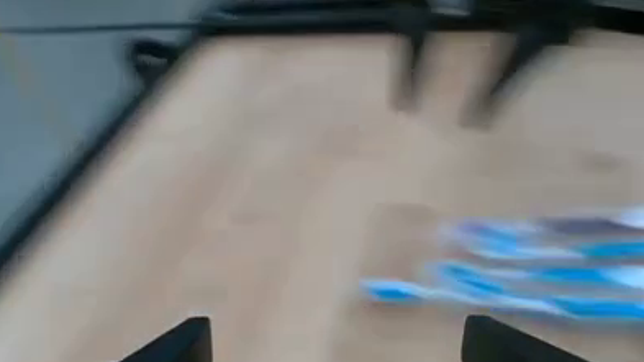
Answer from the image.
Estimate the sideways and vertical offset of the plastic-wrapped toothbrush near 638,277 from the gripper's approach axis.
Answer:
0.21 m right, 0.08 m down
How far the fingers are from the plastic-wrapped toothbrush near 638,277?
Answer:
~0.31 m
